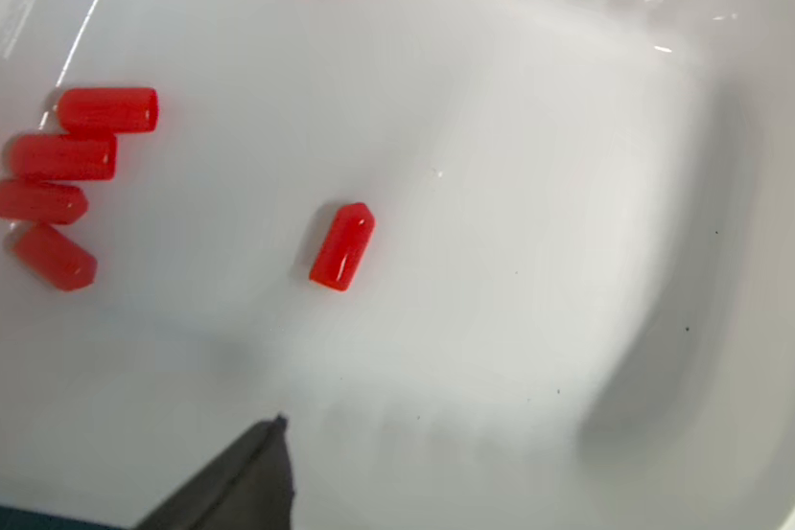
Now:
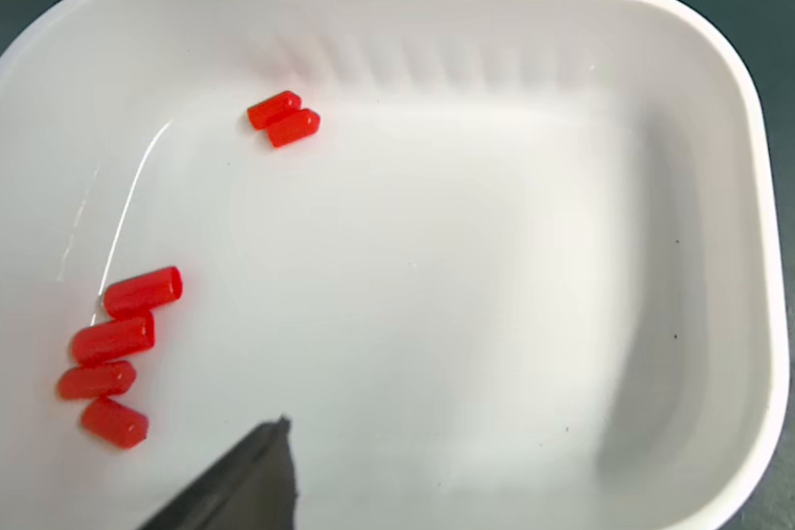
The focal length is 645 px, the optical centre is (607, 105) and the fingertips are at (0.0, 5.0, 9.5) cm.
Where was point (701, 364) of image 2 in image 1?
[710, 366]
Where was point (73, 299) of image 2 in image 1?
[17, 87]
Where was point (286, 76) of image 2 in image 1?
out of view
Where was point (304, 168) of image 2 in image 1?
[330, 12]
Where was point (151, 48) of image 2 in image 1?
out of view
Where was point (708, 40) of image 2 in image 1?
out of view
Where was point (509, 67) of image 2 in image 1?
out of view
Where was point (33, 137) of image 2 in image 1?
out of view
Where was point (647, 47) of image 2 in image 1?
[772, 26]
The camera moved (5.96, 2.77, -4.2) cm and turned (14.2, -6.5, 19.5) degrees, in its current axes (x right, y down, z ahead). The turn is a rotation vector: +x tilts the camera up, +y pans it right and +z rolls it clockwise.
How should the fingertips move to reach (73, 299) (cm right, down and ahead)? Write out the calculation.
Same point in image 1: (17, 87)
Lens distortion: small, but non-square pixels can throw off triangulation
Depth by eye ≈ 22.5 cm
Right of the camera ≈ -18.7 cm
Down from the camera ≈ 6.4 cm
Offset = (right, down, depth) − fingertips = (-18.7, 6.4, 22.5) − (0.0, 5.0, 9.5) = (-18.7, 1.4, 13.0) cm
Between the fingers? no
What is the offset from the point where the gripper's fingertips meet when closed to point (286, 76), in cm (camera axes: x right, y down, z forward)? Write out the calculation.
Same point in image 1: out of view, so can't triangulate
Depth by eye ≈ 26.2 cm
Right of the camera = (x − centre x) × depth ÷ focal length = (286 − 607) × 26.2 ÷ 645 = -13.0 cm
Down from the camera = (y − centre y) × depth ÷ focal length = (76 − 105) × 26.2 ÷ 645 = -1.2 cm
Offset = (right, down, depth) − fingertips = (-13.0, -1.2, 26.2) − (0.0, 5.0, 9.5) = (-13.0, -6.2, 16.7) cm
Between the fingers? no
